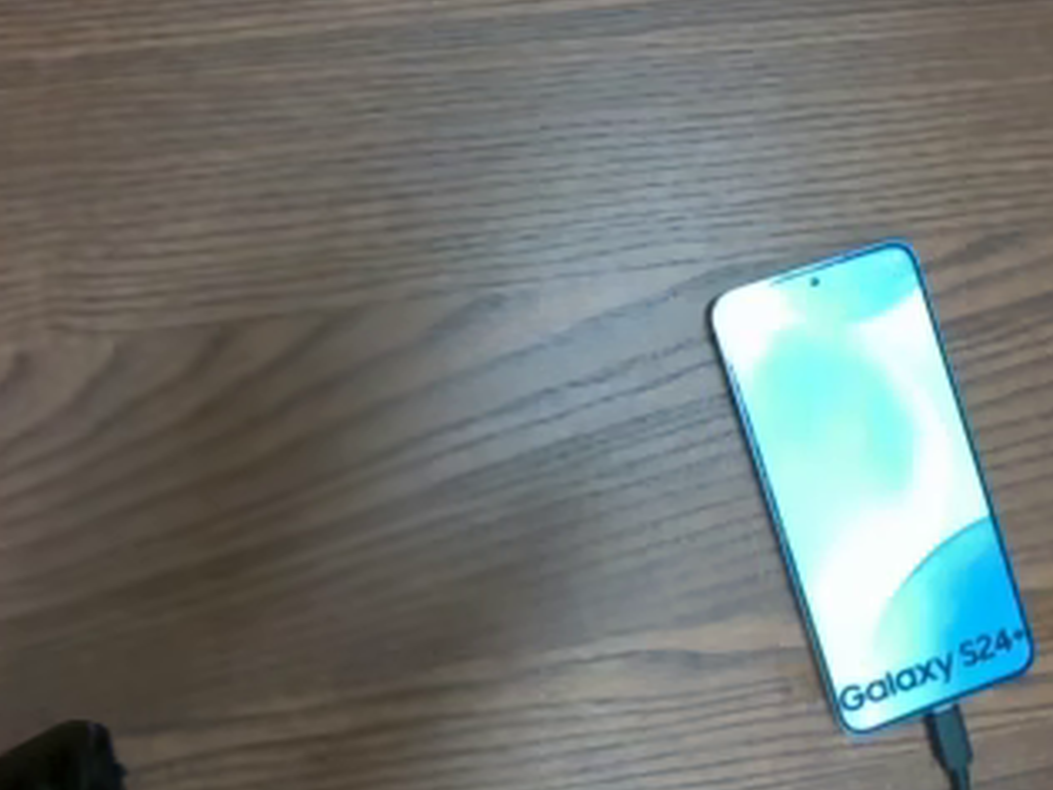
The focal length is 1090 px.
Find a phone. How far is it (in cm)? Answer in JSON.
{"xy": [828, 341], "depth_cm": 36.9}
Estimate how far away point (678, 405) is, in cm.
36.9
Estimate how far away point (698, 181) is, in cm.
37.1
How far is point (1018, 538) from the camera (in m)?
0.389
